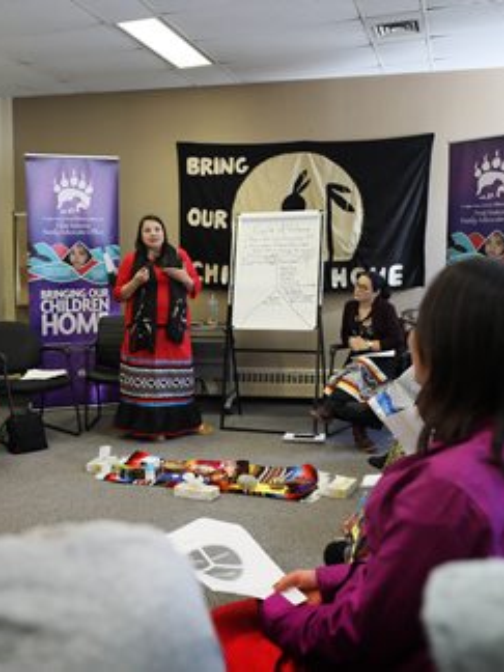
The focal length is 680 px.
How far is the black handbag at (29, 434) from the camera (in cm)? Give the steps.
Opposite edges: (26, 408), (26, 453)
True span ≈ 28.7 cm
Span in pixels = 453 − 408 = 45 px
Distance = focal length × true span ÷ span in pixels = 680 × 28.7 ÷ 45 = 433.7 cm
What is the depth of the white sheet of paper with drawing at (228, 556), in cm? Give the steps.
Opposite edges: (169, 534), (305, 600)
True span ≈ 41.7 cm
Span in pixels = √((305 − 169)² + (600 − 534)²) = 151 px
Distance = focal length × true span ÷ span in pixels = 680 × 41.7 ÷ 151 = 187.8 cm
